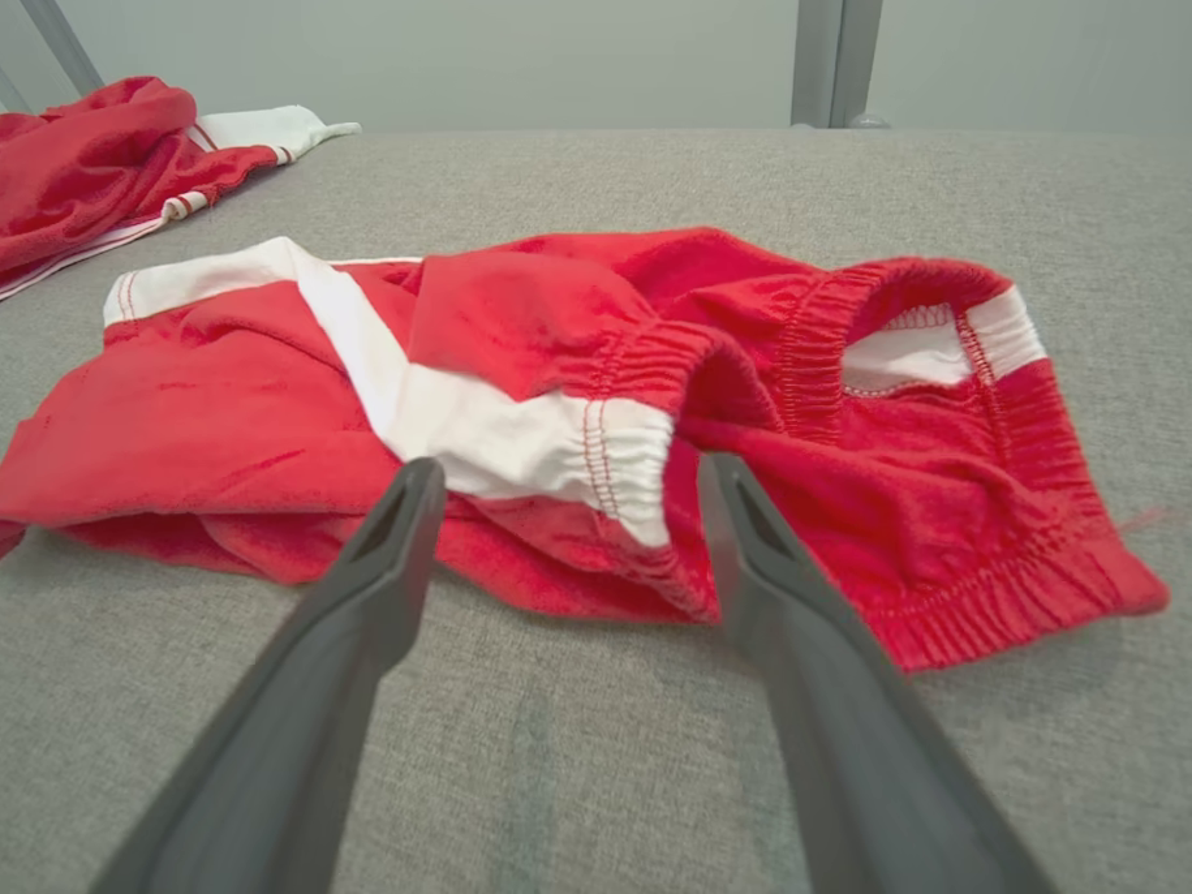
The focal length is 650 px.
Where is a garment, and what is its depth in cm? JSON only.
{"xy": [562, 361], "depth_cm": 12.8}
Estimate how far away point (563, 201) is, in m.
0.297
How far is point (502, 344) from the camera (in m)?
0.143
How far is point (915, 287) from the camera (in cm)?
16.6
